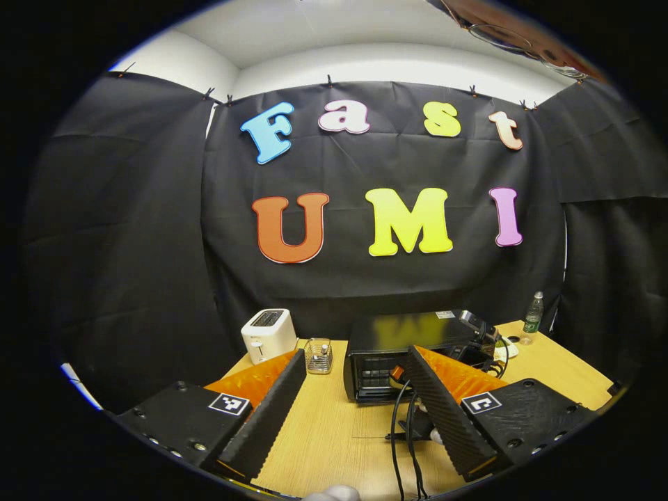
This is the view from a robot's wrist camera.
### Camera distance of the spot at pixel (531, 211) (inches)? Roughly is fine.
Looks like 26 inches.

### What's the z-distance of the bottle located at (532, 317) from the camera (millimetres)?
Its depth is about 443 millimetres.

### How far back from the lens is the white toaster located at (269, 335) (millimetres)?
I'd estimate 543 millimetres.

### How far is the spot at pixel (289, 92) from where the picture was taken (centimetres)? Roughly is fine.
About 81 centimetres.

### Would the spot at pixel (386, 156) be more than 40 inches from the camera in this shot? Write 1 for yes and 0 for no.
0

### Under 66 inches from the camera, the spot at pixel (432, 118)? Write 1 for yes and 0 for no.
1

